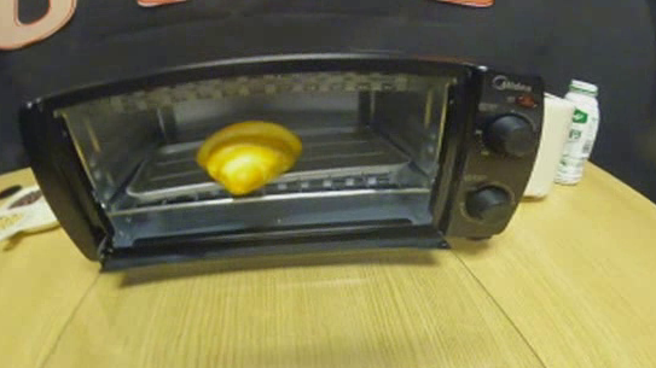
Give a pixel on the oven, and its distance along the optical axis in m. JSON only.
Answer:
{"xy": [284, 153], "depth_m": 0.311}

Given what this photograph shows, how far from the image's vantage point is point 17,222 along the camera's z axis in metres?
0.42

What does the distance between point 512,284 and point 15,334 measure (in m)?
0.45

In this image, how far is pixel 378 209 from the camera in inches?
12.71

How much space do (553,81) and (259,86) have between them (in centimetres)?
83.4

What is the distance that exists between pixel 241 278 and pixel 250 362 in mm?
97

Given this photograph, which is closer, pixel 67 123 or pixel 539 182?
pixel 67 123

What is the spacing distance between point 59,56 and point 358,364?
904 millimetres

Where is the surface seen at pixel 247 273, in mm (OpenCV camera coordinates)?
(-68, 84, 317)

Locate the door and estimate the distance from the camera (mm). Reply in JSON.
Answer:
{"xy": [284, 328], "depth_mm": 258}

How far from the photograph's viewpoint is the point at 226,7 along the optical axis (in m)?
0.70

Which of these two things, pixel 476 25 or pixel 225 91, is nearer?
pixel 225 91

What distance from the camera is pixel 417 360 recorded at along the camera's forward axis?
23.0 cm

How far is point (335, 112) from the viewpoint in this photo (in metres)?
0.48

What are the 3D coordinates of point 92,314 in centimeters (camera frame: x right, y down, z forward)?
(-19.7, 11.2, 26.8)

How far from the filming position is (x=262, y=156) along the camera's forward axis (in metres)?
0.29

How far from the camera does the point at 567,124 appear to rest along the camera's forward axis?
401mm

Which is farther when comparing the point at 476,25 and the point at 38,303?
the point at 476,25

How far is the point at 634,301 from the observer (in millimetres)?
283
